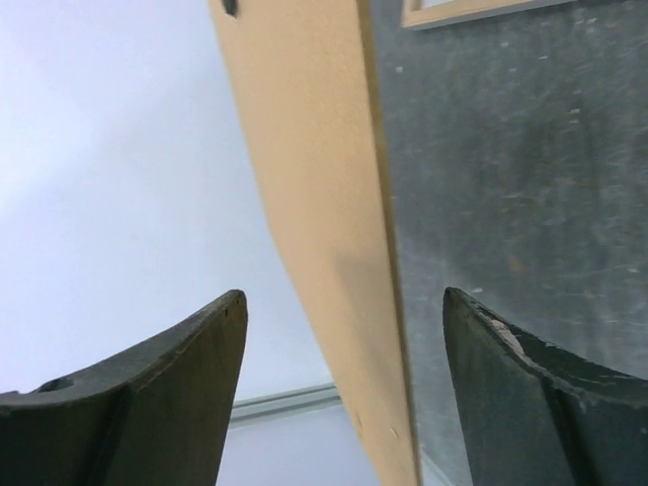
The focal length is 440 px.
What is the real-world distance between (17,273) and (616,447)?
705mm

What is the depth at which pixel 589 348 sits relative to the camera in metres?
0.310

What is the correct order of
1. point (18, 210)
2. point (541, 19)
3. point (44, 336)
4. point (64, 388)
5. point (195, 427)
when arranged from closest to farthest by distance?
point (64, 388) < point (195, 427) < point (541, 19) < point (18, 210) < point (44, 336)

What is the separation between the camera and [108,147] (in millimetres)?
607

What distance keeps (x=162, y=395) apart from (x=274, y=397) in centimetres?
72.0

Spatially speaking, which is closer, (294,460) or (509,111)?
(509,111)

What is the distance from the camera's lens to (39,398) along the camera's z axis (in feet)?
0.210

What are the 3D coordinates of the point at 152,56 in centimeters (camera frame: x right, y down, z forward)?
(-23.1, -25.3, 60.3)

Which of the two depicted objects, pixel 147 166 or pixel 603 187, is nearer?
pixel 603 187

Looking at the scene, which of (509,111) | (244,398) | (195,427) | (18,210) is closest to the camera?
(195,427)

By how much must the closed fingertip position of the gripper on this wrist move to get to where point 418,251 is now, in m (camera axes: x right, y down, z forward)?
(0.106, -0.009, 0.366)

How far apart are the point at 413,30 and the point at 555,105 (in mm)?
233

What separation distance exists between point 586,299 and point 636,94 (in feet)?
0.471

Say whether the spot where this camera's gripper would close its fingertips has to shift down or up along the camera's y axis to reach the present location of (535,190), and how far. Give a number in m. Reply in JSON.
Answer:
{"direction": "up", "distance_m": 0.062}

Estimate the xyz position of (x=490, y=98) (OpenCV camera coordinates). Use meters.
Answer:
(0.152, -0.132, 0.390)

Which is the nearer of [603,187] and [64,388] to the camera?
[64,388]

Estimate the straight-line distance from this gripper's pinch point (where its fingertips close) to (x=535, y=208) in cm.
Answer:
26.6

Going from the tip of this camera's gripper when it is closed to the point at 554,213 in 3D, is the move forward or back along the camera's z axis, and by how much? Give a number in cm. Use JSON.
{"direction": "forward", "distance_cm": 18.3}

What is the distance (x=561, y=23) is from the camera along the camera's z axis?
316 millimetres

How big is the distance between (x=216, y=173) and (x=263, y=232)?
115 mm

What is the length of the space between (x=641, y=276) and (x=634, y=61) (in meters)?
0.140

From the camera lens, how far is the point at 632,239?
276 millimetres

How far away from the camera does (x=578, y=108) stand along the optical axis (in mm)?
307

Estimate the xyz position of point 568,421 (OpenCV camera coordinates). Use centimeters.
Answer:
(3.6, 2.7, 6.2)

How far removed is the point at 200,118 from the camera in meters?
0.639

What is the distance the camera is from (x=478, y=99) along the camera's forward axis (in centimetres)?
40.5

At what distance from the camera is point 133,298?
656 millimetres
